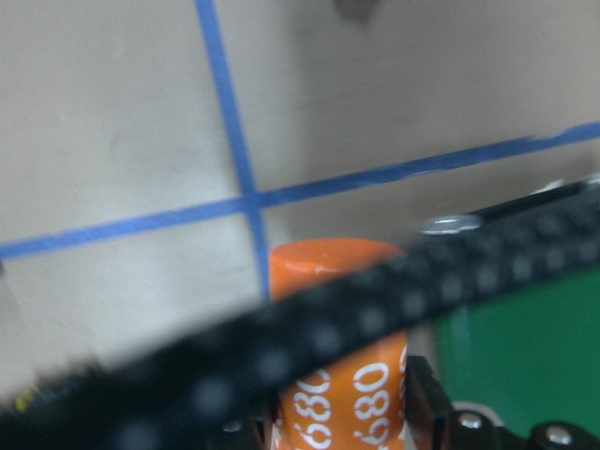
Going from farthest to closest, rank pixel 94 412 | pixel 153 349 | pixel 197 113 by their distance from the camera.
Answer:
pixel 197 113 → pixel 153 349 → pixel 94 412

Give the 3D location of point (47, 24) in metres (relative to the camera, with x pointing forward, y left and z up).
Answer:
(0.238, 0.140, 0.111)

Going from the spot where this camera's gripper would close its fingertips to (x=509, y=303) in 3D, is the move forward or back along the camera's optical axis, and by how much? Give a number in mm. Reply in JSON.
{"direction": "forward", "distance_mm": 68}

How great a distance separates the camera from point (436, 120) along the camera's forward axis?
26.1 cm

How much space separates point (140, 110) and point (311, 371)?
0.633 feet

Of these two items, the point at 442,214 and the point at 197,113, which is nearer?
the point at 197,113

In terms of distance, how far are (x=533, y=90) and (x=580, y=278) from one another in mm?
115

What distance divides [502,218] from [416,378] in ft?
0.414

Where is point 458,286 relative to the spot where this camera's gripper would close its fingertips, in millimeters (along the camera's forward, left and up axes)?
(30, -56, 31)

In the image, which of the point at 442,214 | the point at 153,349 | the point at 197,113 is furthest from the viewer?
the point at 442,214

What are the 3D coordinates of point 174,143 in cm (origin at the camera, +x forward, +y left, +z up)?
(25.6, 7.5, 4.9)

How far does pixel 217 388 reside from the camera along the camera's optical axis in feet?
0.395

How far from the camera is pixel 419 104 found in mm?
259

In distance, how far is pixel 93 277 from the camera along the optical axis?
0.271 m

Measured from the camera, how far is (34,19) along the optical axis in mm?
237

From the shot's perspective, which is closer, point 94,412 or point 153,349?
point 94,412

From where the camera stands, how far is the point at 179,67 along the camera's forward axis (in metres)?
0.247

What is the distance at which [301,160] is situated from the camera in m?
0.262

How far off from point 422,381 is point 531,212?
0.138 metres

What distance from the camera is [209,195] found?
0.264m

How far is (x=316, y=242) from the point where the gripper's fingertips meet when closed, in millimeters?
52

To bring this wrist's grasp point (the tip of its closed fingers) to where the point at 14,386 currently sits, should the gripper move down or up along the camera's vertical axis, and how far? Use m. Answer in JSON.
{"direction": "down", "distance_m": 0.048}

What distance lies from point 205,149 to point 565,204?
0.200 meters

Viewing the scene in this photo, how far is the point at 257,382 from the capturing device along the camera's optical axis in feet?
0.402

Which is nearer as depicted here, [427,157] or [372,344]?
[372,344]

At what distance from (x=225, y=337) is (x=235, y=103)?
162 millimetres

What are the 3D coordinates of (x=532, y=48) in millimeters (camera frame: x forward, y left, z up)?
(255, -136, 105)
